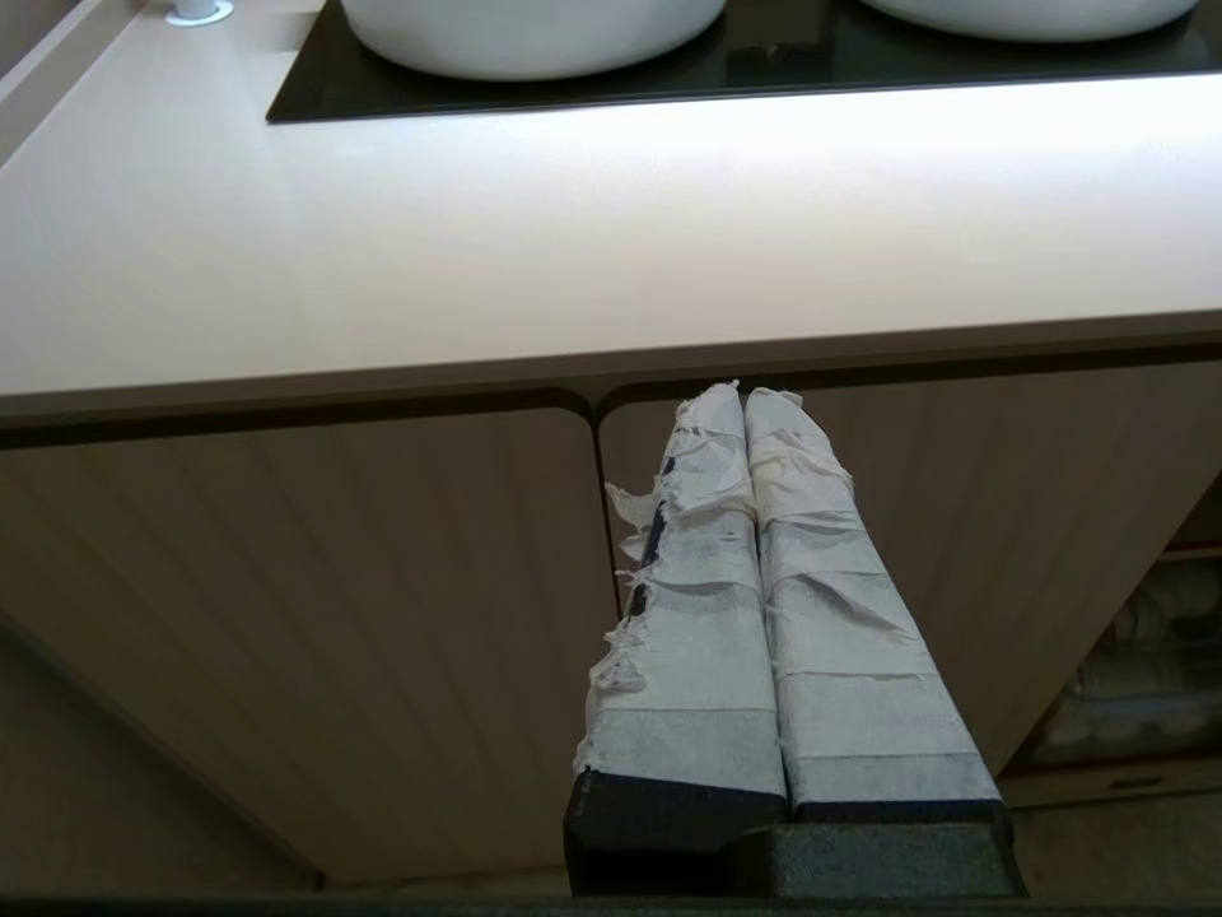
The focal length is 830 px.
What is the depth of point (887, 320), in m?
0.432
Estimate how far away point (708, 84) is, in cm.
61.4
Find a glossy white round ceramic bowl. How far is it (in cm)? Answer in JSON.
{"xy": [471, 40], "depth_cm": 58.7}
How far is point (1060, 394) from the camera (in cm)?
47.1
